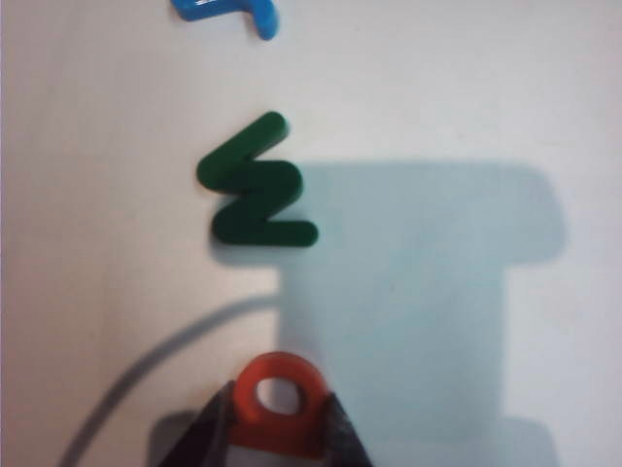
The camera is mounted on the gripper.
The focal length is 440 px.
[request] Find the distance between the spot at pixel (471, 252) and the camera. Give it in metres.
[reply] 0.105 metres.
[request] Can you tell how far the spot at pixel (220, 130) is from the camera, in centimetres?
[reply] 10.9 centimetres.
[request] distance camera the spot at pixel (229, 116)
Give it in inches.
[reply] 4.3 inches.
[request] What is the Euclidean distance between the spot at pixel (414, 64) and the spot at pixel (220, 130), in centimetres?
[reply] 5.0 centimetres.
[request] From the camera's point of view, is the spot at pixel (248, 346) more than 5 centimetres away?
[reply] Yes.
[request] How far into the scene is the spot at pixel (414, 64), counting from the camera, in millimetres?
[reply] 107 millimetres.
